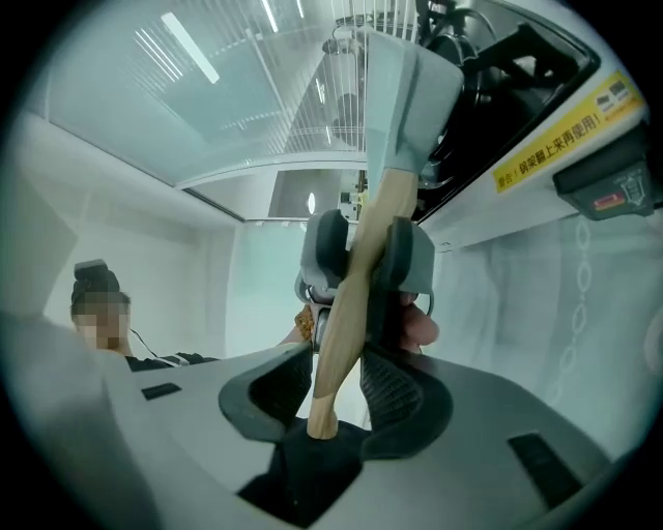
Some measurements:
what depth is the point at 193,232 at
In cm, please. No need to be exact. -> 190 centimetres.
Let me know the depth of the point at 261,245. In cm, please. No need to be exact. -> 171 centimetres.
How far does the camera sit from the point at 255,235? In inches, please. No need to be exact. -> 68 inches.
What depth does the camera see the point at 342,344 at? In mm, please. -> 86 millimetres.
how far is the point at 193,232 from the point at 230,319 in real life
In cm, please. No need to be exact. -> 146 centimetres.
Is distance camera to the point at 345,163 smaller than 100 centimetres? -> Yes.
